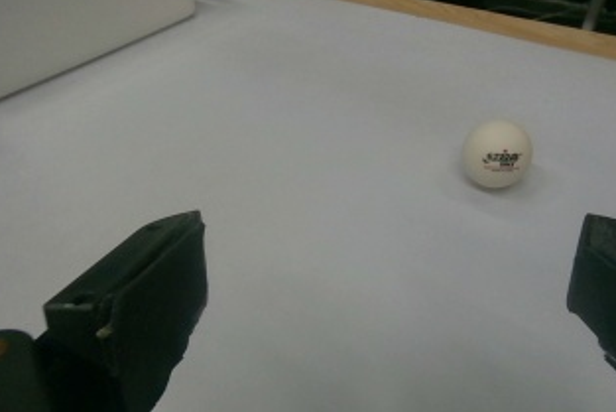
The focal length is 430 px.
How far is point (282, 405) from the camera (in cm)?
18.1
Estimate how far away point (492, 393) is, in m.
0.179
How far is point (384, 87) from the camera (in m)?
0.356
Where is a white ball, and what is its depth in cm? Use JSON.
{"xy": [496, 152], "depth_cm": 23.7}
